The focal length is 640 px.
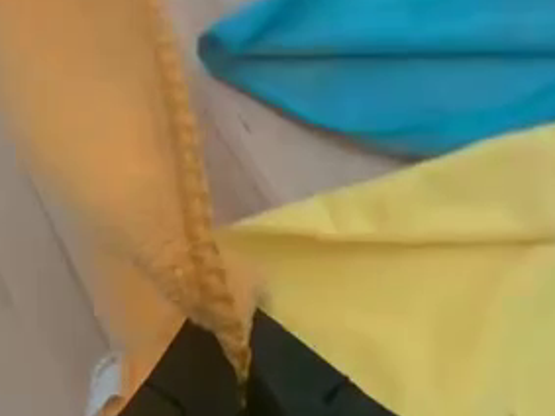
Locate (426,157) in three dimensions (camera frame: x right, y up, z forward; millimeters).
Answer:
(87, 30, 406)

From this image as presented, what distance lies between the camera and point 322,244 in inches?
14.87

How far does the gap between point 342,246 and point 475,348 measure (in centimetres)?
8.8

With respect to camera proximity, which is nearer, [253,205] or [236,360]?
[236,360]

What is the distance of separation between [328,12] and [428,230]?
15.8 centimetres

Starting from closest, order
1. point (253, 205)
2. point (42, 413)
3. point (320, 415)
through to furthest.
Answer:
point (320, 415)
point (42, 413)
point (253, 205)

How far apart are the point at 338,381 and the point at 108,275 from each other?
31.9 centimetres

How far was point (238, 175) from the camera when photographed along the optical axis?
0.400 metres

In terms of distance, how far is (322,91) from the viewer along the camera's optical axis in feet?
1.370

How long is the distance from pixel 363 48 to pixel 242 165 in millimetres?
110

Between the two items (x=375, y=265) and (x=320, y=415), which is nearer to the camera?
(x=320, y=415)

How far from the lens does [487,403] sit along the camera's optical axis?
35.3 centimetres

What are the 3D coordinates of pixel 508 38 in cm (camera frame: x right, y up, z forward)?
(14.0, 10.5, 42.8)

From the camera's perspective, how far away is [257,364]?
81 mm

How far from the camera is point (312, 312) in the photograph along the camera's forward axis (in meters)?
0.367

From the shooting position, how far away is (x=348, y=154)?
0.406 m

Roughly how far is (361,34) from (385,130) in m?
0.069

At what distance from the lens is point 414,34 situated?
0.429 meters

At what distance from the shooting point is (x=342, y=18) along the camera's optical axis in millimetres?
431

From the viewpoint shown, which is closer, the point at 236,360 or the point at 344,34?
the point at 236,360

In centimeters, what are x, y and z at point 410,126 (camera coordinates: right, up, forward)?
(7.8, 4.9, 40.7)

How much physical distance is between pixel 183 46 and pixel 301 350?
14.78 inches

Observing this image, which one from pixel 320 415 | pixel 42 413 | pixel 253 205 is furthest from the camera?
pixel 253 205
